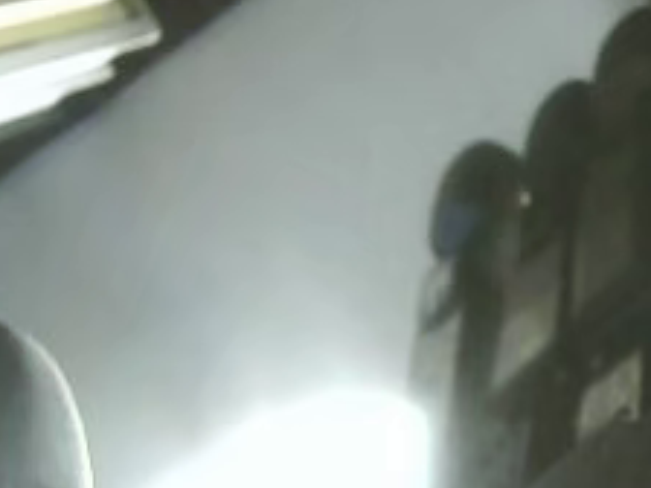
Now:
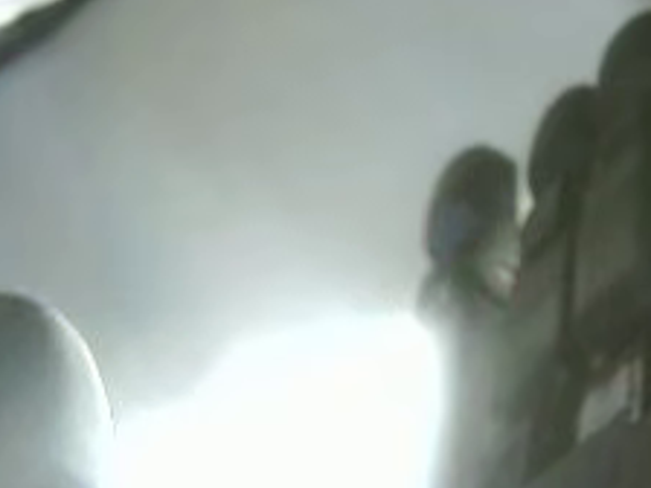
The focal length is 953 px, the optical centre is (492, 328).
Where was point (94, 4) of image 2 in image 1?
[138, 84]
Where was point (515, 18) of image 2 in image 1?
[535, 94]
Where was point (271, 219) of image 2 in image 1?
[301, 283]
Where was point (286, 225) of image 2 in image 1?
[315, 288]
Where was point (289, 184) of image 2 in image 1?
[318, 250]
